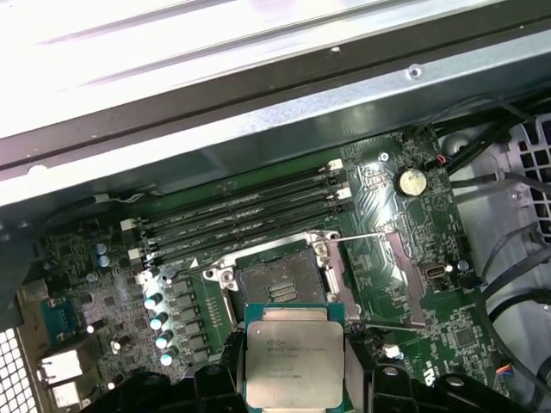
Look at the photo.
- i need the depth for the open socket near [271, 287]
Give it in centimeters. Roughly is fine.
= 25
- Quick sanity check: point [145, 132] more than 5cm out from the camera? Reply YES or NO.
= YES
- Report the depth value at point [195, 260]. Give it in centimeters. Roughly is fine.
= 25
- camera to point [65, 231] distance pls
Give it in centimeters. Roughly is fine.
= 25
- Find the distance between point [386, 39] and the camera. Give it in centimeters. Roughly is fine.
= 10
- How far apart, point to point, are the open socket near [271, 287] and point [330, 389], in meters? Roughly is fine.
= 0.10
